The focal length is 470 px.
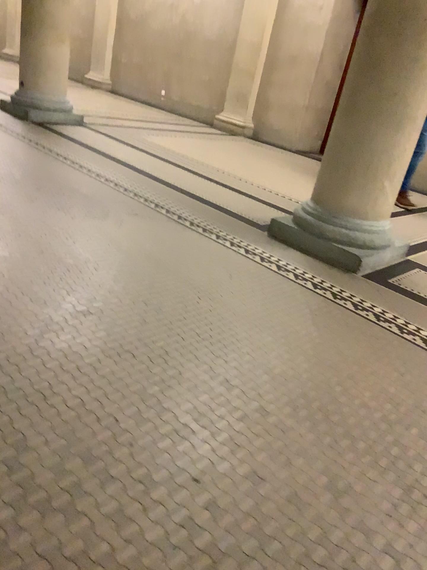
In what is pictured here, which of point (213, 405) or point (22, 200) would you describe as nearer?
point (213, 405)

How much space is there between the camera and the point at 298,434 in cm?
147

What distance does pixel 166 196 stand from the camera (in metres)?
3.80

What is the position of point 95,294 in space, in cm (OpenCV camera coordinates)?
(-50, 6, 204)

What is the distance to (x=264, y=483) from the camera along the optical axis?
1.26 metres

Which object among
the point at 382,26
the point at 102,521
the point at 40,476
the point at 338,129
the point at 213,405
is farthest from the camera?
the point at 338,129

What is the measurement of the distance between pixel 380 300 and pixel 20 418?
1971 mm

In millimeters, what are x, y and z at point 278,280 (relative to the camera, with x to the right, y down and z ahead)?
(358, 10, 2596)

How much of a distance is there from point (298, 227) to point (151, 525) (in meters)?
2.42

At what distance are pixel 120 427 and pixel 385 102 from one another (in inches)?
93.6

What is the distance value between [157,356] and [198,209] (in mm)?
2051

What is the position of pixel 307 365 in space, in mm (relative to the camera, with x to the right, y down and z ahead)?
(369, 338, 1856)

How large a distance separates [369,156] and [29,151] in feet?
9.84

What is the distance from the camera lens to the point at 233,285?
2.42 m

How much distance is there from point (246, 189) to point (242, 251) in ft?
5.52

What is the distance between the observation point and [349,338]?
84.1 inches

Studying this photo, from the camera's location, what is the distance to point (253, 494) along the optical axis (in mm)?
1222

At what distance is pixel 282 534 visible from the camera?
1.13 m

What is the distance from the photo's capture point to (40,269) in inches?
84.9

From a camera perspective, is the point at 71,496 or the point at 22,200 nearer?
the point at 71,496

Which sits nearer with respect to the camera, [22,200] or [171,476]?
[171,476]

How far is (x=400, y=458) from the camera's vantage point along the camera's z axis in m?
1.46

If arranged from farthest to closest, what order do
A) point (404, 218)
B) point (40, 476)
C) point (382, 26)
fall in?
1. point (404, 218)
2. point (382, 26)
3. point (40, 476)
